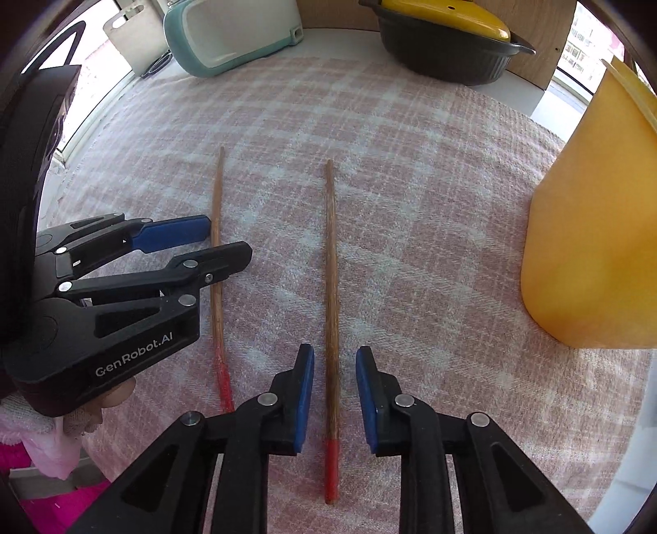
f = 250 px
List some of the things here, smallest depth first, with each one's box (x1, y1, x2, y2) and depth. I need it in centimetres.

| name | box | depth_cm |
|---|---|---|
| wooden chopstick | [211, 146, 234, 413] | 13.8 |
| wooden chopstick | [325, 160, 340, 504] | 14.0 |

